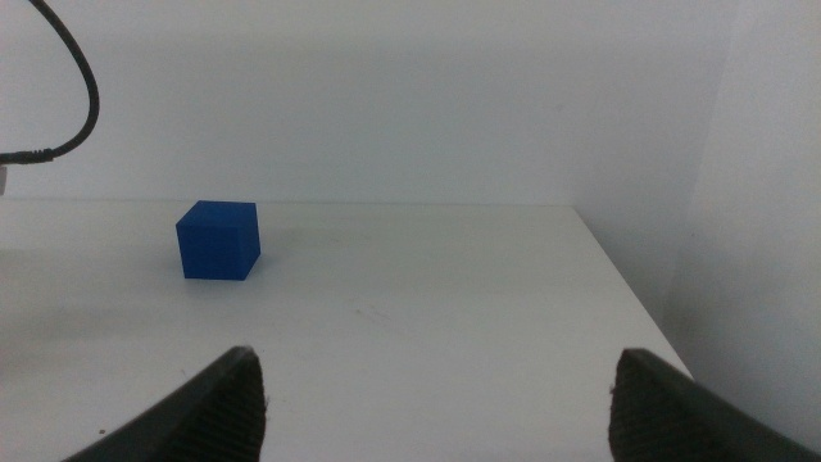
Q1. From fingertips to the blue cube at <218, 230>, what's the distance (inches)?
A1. 15.4 in

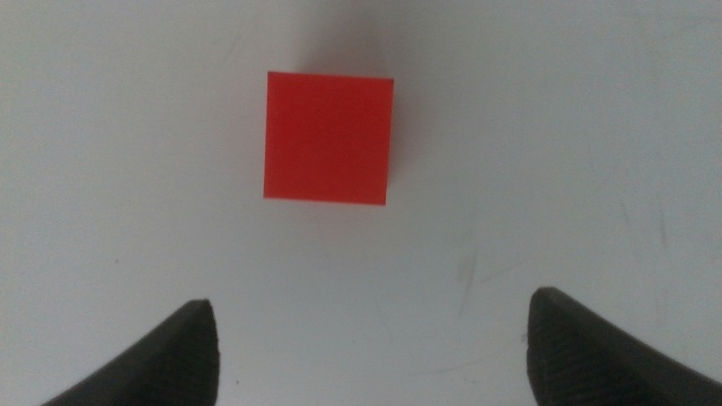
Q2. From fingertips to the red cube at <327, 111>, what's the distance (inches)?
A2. 3.9 in

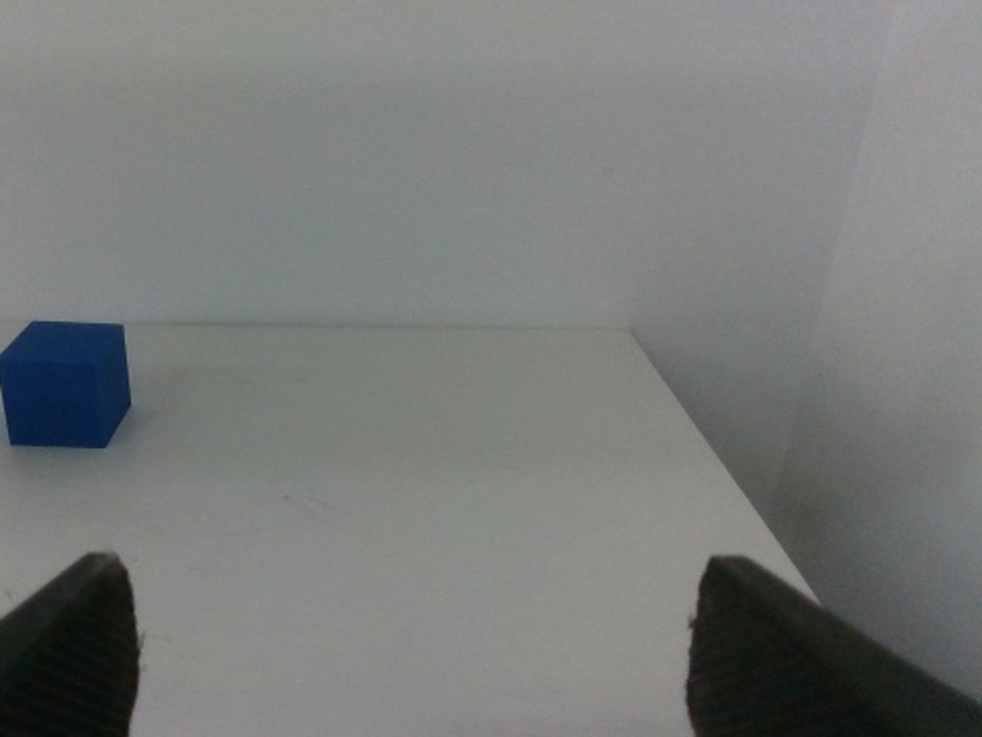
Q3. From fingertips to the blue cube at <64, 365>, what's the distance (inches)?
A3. 15.4 in

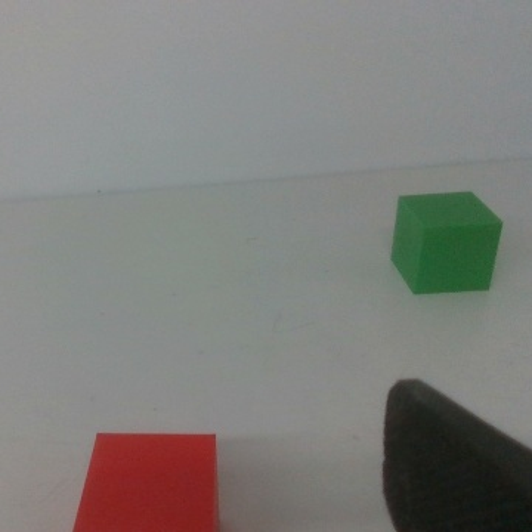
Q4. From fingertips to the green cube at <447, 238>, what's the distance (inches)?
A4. 14.3 in

